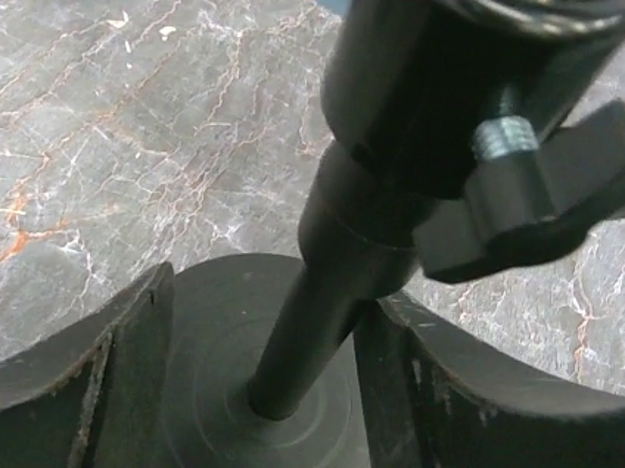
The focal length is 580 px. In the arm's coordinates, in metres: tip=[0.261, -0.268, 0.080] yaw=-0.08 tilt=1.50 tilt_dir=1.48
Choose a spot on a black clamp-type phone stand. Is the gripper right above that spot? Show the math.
Black clamp-type phone stand: at (210, 417)
Where the gripper would land: (262, 277)
Offset right in the image: about -0.010 m
Offset up in the image: about -0.023 m
Image right, in the arm's axes = (cos(yaw), sin(yaw)) = (cos(-0.08), sin(-0.08)) = (0.997, -0.080)
Image up, in the arm's axes = (-sin(yaw), cos(yaw)) = (0.080, 0.997)
Move = offset right * image right + offset up * image up = -0.010 * (0.997, -0.080) + (-0.023) * (0.080, 0.997) = (-0.012, -0.022) m
New position = tip + move = (0.261, -0.268) + (-0.012, -0.022) = (0.249, -0.290) m
Distance to move = sqrt((-0.012)^2 + (-0.022)^2) = 0.025 m
Lined up (within 0.02 m)? 0.025 >= 0.02, so no
